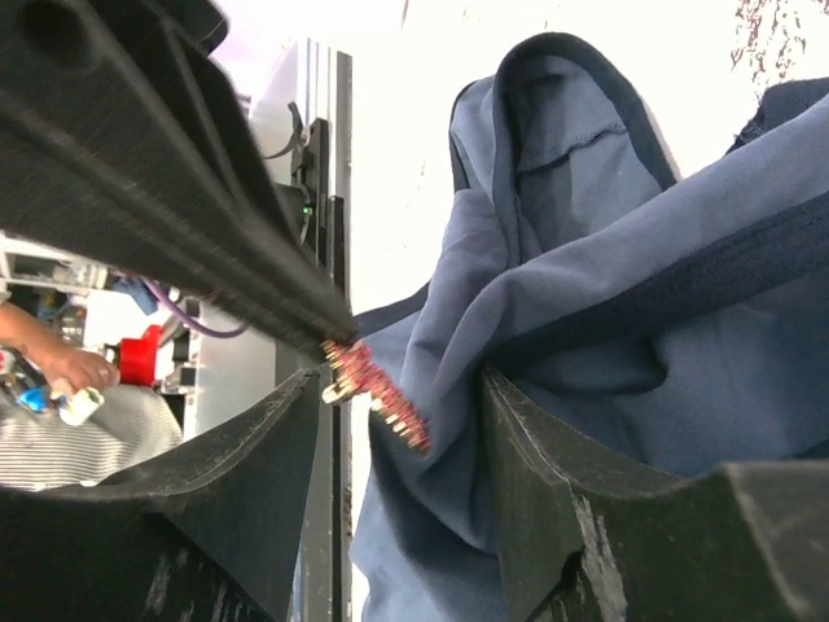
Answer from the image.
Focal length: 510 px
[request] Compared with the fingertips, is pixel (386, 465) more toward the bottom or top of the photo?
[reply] Bottom.
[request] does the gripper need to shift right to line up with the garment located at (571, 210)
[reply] Yes.
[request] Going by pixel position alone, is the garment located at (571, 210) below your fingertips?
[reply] No.
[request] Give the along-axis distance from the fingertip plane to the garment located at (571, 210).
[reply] 3.8 in.
